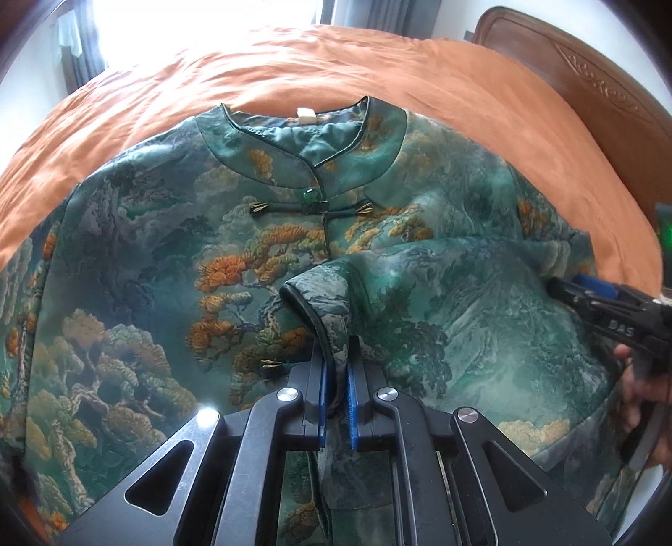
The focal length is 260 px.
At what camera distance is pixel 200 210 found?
0.431 ft

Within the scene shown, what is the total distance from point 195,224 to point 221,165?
4.3 centimetres

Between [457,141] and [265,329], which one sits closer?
[265,329]

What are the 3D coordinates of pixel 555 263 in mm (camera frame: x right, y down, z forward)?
(163, -11, 137)

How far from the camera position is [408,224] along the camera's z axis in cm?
15.0

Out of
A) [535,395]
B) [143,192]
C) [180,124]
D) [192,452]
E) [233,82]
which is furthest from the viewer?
[233,82]

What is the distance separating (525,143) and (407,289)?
1.484ft

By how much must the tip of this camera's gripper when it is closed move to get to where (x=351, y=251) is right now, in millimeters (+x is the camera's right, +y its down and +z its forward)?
(10, -49, 5)

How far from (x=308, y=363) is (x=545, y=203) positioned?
0.256 metres

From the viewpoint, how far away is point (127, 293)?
10.2cm

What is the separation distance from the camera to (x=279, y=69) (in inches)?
11.56

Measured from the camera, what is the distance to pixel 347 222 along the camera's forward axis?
146mm

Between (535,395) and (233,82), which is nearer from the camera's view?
(535,395)

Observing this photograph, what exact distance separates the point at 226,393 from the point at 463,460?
0.090 metres

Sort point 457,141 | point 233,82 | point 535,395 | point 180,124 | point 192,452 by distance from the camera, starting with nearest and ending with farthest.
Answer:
point 192,452, point 535,395, point 180,124, point 457,141, point 233,82

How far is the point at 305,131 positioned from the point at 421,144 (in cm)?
9.7

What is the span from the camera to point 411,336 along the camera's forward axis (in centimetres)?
10.3

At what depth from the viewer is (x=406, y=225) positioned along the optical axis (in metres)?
0.149

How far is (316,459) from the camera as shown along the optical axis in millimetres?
81

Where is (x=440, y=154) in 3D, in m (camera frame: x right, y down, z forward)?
(0.090, -0.104, 0.186)

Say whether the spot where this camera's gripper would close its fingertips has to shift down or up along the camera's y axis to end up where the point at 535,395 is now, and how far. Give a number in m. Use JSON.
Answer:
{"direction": "down", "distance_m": 0.023}

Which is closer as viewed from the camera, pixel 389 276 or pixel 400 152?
pixel 389 276

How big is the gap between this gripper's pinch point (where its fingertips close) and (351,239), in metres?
0.058

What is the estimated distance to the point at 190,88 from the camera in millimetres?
249

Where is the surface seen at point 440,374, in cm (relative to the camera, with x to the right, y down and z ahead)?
(4.7, 4.2, 10.1)

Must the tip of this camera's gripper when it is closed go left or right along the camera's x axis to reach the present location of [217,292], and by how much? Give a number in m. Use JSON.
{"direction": "left", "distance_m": 0.054}

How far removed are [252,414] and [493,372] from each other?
0.350 feet
